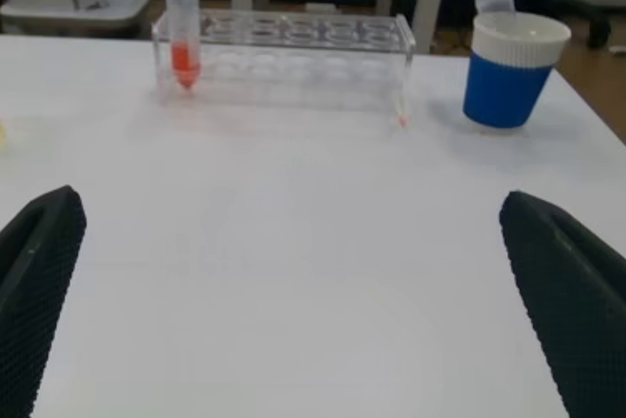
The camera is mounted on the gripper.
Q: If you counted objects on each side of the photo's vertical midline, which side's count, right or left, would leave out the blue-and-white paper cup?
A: left
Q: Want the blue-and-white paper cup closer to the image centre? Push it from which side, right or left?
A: right
